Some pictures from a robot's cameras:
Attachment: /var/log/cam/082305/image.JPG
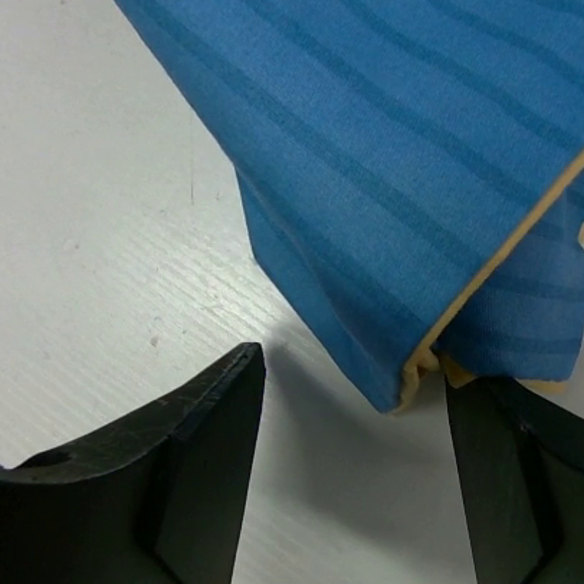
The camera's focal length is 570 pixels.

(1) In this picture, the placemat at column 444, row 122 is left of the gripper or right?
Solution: Right.
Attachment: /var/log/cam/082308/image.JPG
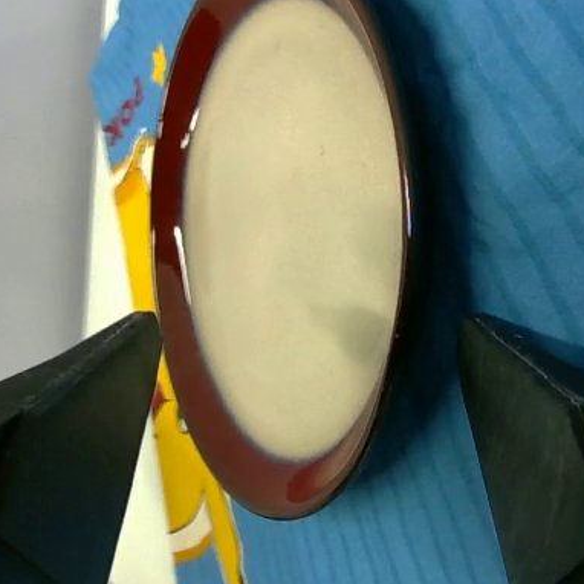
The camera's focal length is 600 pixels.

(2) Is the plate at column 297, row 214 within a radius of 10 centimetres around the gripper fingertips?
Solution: Yes.
